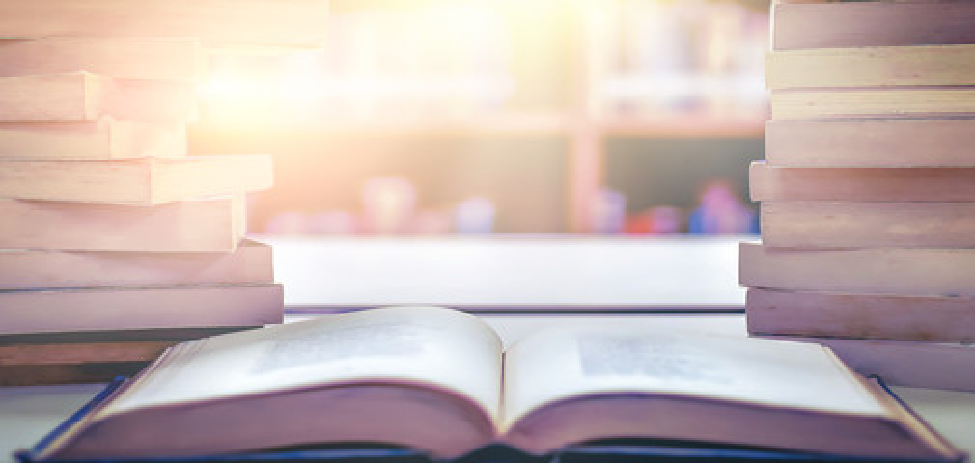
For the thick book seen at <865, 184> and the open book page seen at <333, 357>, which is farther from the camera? As for the thick book seen at <865, 184> and the open book page seen at <333, 357>, the farther away is the thick book.
